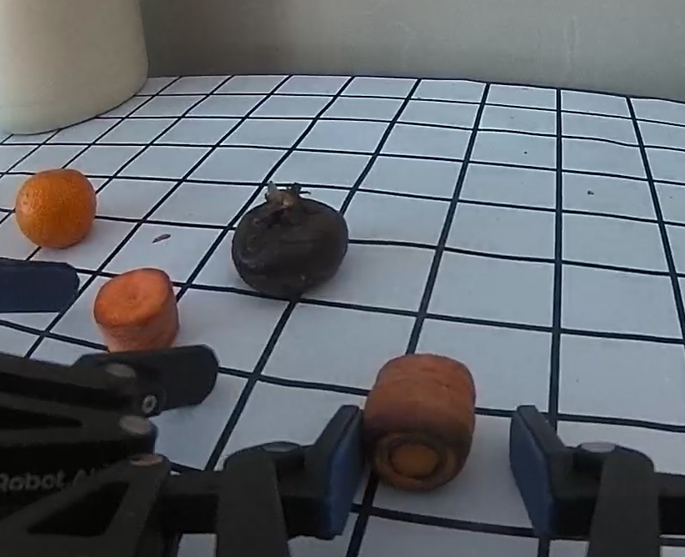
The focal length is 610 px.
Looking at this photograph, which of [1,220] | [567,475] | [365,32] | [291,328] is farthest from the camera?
[365,32]

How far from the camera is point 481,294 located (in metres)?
0.224

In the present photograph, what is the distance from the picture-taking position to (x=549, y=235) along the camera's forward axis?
250 millimetres

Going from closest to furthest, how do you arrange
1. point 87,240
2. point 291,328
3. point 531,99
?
point 291,328 → point 87,240 → point 531,99

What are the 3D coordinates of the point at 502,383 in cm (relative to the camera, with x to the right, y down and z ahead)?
(5.0, 3.3, 18.8)

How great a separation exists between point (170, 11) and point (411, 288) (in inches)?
14.57

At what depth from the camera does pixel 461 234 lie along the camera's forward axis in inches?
10.07

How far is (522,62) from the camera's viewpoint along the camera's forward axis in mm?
414

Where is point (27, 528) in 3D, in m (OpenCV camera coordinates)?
(-0.043, 0.032, 0.069)

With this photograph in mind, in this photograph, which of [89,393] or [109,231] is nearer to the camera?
[89,393]

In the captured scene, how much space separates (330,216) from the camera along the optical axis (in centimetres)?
23.1

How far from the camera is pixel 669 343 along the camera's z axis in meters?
0.192

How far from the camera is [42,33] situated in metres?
0.361

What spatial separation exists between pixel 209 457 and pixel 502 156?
21.7cm

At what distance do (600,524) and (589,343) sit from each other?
13.8 cm

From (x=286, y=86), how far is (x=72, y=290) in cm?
25.8

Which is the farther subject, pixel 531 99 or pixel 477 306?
pixel 531 99

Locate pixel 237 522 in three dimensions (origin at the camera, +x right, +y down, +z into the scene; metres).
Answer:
(-0.014, 0.031, 0.074)

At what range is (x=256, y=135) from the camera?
354mm

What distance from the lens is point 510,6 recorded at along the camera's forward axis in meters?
0.393

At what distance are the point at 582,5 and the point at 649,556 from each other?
40.7 cm

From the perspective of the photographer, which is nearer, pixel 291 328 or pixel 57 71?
pixel 291 328

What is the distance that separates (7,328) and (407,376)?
181 millimetres
